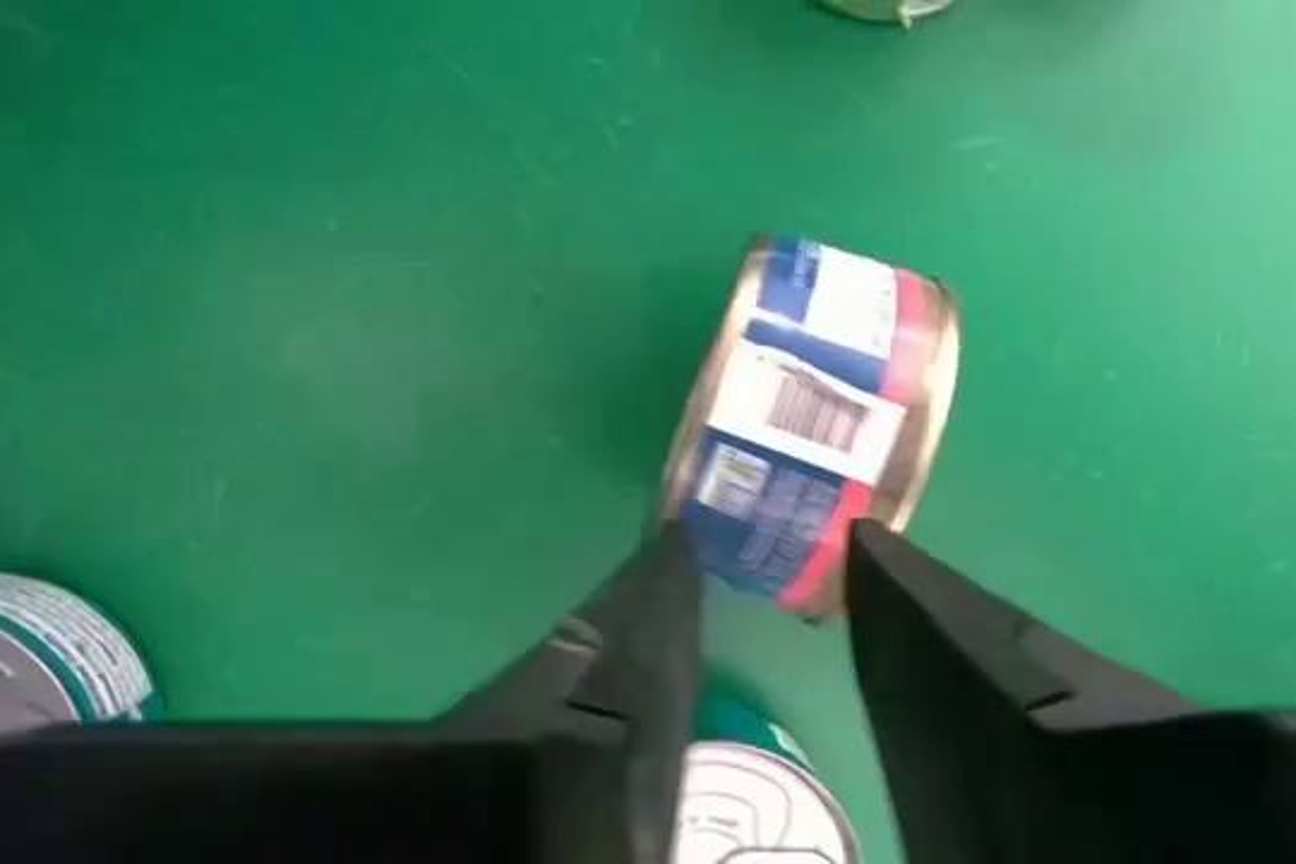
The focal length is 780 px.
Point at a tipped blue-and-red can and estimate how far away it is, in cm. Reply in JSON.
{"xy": [812, 421], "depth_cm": 11.9}
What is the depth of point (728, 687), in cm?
23.0
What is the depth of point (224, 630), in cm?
21.0
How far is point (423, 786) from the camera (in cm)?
3.5
